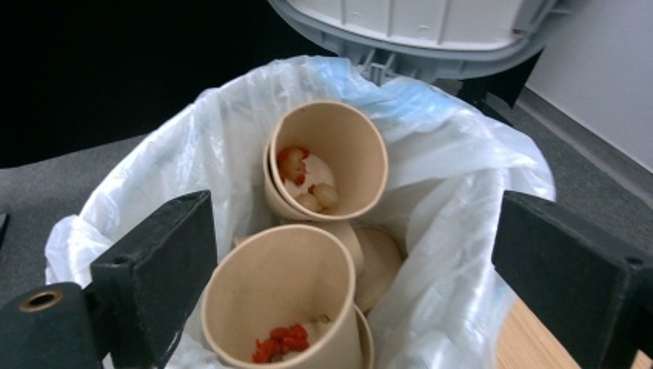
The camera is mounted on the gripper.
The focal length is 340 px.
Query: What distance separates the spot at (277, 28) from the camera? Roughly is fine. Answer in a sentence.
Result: The camera is 107 centimetres from the spot at (277, 28).
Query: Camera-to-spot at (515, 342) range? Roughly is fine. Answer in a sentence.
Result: It's about 34 centimetres away.
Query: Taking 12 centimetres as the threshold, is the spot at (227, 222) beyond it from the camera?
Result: Yes.
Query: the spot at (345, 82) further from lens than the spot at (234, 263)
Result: Yes.
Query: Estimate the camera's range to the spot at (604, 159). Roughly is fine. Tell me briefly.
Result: Depth: 135 centimetres.
